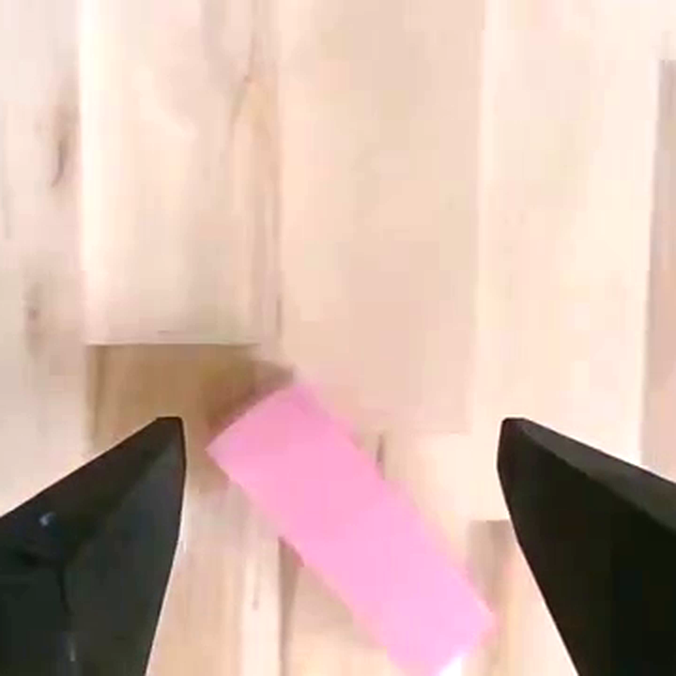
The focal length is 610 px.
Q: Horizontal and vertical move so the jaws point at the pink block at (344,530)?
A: 0 mm to the left, then 33 mm down
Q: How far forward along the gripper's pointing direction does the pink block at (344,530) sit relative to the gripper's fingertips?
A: About 17 mm
